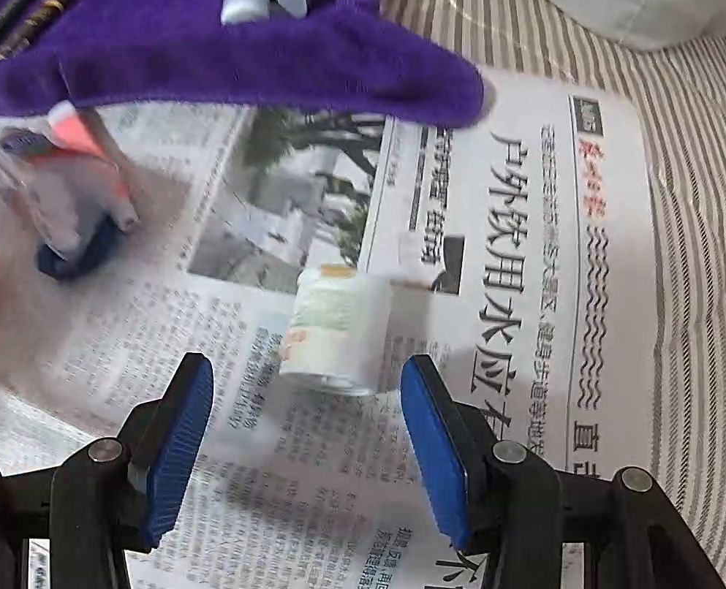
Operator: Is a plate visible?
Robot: no
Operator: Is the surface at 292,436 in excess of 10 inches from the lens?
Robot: no
